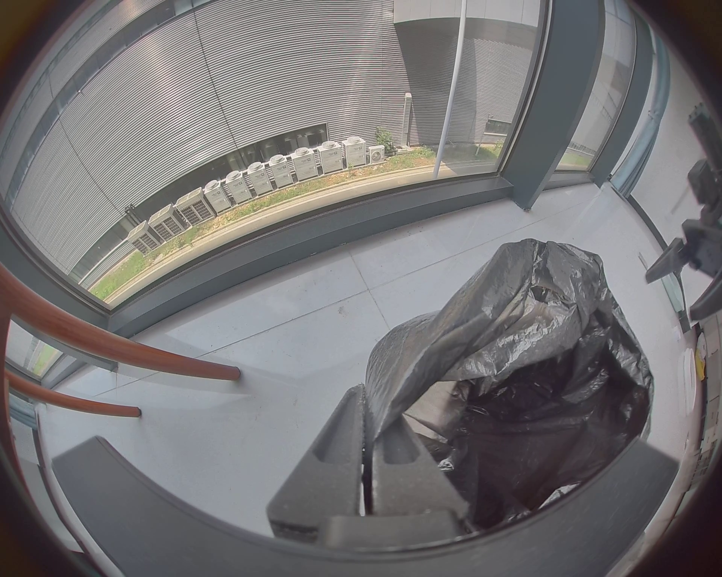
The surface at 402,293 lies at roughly 15.8 inches from the camera.
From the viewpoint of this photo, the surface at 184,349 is 13.6 inches away.
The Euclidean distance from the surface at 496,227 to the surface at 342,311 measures 20.3 inches.
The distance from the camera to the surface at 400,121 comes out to 13.4 inches.
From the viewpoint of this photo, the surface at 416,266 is 17.1 inches away.
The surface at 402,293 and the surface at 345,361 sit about 7.0 inches from each other.
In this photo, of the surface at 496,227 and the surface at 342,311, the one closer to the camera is the surface at 342,311.
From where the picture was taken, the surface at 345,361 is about 13.4 inches away.
